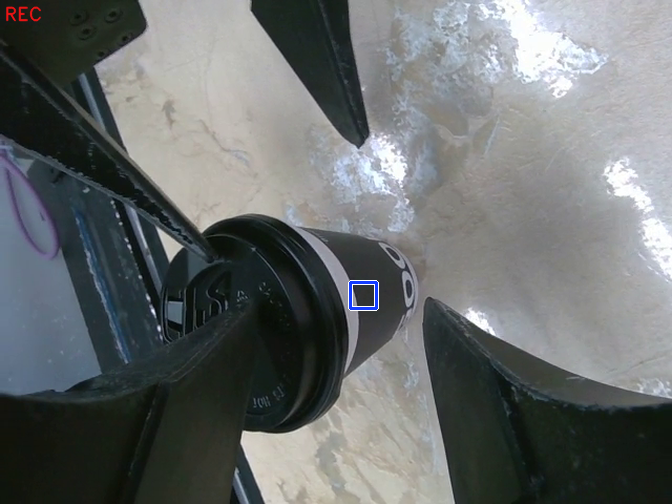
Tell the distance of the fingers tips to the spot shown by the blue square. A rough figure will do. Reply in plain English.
Something like 1 inch.

